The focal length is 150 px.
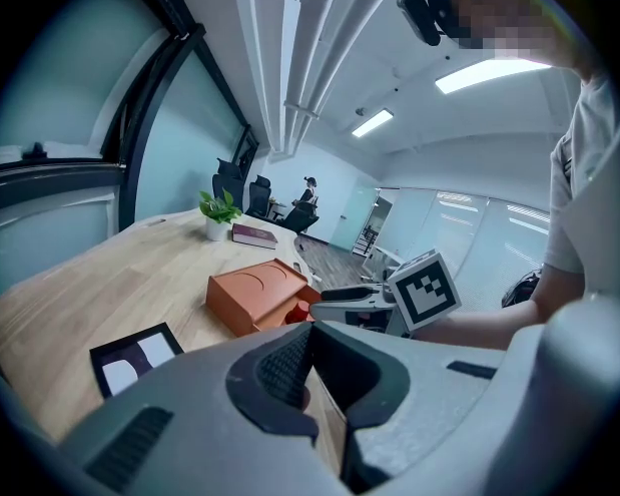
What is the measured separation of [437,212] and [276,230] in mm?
3093

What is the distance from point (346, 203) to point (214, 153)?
12.252 ft

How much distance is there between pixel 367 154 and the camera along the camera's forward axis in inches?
157.37

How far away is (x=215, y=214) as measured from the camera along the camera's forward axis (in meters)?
0.535

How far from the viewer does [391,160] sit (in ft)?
13.363

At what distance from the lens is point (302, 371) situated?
0.088 metres

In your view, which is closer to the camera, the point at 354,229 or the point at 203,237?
the point at 203,237

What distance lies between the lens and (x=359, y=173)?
4179 mm

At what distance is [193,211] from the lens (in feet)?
2.585

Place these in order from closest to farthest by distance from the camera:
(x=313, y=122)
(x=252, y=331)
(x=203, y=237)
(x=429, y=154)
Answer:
(x=252, y=331) < (x=203, y=237) < (x=429, y=154) < (x=313, y=122)

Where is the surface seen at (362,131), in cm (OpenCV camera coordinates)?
(110.6, -247.6, 267.3)

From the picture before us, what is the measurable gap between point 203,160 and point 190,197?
1.362 feet

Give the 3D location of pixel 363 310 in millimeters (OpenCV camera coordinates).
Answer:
(66, 77, 175)

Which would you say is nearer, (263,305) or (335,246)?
(263,305)

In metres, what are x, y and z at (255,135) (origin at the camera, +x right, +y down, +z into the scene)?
(-0.951, -1.983, 2.235)

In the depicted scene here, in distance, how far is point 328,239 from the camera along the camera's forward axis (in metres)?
4.748

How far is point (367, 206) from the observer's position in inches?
180.20

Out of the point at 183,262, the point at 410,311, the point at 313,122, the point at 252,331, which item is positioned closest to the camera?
the point at 410,311

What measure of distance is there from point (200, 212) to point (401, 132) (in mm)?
4181

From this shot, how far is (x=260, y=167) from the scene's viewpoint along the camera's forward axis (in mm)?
2890

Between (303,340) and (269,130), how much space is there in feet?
9.482

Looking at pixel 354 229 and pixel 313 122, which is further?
pixel 354 229

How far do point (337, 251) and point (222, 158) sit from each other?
3.865m
